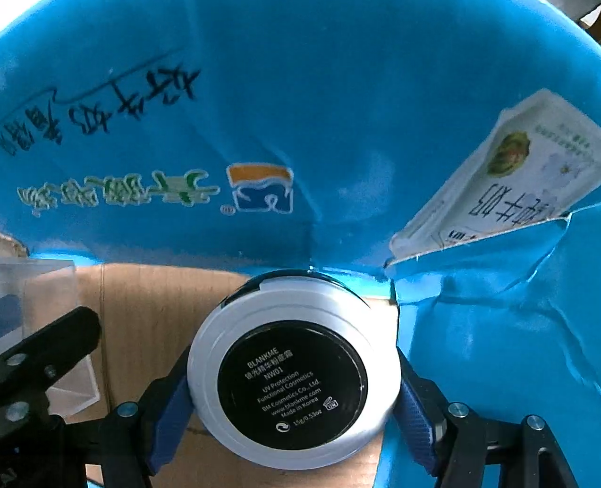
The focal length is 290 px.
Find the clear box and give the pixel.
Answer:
[1,312]

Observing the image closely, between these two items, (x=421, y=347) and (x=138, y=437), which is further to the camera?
(x=421, y=347)

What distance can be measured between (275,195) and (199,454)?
0.425 feet

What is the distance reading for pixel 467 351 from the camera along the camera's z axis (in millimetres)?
90

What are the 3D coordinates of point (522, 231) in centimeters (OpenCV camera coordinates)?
(6.4, -0.6, 6.6)

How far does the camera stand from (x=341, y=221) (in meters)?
0.080

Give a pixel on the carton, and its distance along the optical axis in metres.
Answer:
(341, 119), 0.049 metres

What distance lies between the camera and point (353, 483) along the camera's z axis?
106 mm

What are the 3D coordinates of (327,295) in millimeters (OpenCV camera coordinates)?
(7, 14, 80)

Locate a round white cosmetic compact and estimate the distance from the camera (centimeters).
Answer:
[294, 381], 7.6 centimeters

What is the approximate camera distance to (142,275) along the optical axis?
4.58 inches

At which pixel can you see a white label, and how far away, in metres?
(511,171), 0.050 metres

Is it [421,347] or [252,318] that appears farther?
[421,347]

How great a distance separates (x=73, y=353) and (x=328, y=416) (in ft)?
0.300

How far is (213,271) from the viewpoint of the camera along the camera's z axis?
117mm

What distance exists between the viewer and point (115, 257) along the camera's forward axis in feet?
0.373

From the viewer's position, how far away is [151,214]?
8.1 centimetres

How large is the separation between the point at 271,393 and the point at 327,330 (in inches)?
0.99

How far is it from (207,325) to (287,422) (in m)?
0.038

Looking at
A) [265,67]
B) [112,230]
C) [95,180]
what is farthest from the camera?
[112,230]

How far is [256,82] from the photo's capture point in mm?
43
